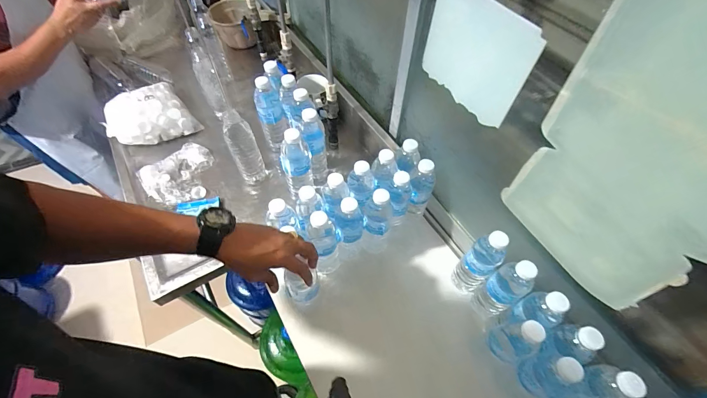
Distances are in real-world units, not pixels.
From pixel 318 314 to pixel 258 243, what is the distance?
0.290 metres

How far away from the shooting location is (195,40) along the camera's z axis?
0.829 metres

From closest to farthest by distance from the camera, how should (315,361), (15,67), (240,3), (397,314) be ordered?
(315,361), (397,314), (15,67), (240,3)

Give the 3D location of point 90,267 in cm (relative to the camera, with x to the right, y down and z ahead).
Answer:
(-127.5, 33.0, 152.9)

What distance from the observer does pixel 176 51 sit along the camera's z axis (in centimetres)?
103.0

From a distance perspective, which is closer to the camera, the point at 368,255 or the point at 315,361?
the point at 315,361

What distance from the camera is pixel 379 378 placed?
627 mm

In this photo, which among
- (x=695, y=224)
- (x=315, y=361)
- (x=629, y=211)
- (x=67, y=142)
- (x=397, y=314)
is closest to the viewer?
(x=695, y=224)

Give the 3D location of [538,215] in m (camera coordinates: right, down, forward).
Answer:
(0.297, 0.027, 0.506)

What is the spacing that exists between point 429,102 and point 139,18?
3.214ft

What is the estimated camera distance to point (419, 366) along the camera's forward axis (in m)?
0.636

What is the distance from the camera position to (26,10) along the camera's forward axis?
0.932 meters

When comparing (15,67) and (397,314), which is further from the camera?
(15,67)

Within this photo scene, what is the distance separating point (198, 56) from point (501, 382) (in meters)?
0.969

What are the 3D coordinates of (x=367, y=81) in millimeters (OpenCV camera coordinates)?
(40, -334, 899)

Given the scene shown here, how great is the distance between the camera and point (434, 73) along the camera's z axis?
0.593 metres

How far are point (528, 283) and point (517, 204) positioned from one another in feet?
0.449

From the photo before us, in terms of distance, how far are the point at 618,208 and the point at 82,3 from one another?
1135mm

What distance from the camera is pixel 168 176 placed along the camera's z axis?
0.794 m

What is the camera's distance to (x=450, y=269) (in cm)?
73.3

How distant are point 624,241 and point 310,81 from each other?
778mm

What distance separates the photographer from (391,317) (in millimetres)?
686

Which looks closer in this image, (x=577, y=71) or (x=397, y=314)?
(x=577, y=71)
